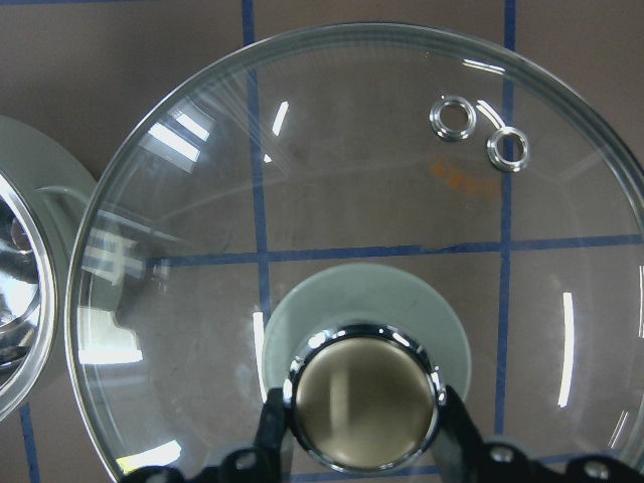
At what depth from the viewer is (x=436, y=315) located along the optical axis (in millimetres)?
153

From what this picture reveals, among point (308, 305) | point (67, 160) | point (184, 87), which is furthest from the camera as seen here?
point (67, 160)

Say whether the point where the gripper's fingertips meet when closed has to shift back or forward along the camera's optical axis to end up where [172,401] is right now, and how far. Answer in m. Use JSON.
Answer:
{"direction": "forward", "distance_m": 0.065}

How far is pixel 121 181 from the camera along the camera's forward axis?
19.0cm

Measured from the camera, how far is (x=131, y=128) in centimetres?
42.5

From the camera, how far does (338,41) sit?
18.5cm

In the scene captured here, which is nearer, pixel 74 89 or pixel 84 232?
pixel 84 232

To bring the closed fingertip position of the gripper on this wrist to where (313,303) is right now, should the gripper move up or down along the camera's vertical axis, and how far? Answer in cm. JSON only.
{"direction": "up", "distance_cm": 3.7}

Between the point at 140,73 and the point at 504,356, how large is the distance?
0.441 m

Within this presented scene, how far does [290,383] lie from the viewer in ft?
0.439

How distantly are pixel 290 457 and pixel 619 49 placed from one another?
0.473m

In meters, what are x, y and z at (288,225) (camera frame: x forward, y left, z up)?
(0.433, 0.033, 0.015)

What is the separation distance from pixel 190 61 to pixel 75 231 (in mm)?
183

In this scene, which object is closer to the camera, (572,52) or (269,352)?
(269,352)

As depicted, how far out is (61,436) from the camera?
1.538 feet

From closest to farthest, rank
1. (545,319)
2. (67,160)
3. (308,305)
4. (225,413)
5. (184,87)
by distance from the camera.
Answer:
(308,305) → (184,87) → (225,413) → (67,160) → (545,319)

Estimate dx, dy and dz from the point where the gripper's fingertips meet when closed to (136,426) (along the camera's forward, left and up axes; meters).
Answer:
(0.045, 0.094, -0.023)

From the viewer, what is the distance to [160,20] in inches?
16.16

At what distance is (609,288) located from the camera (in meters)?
0.442

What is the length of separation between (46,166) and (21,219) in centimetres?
5.5

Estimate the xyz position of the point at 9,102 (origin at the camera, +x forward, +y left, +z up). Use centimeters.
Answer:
(41.6, 28.1, 12.5)

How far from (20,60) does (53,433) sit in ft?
1.172

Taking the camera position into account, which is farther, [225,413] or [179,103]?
[225,413]

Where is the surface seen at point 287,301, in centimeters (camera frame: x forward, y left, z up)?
(15.3, 1.2, -2.0)

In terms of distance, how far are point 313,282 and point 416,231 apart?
1.020 ft

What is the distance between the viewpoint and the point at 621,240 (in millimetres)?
436

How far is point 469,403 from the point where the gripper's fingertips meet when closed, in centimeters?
36.5
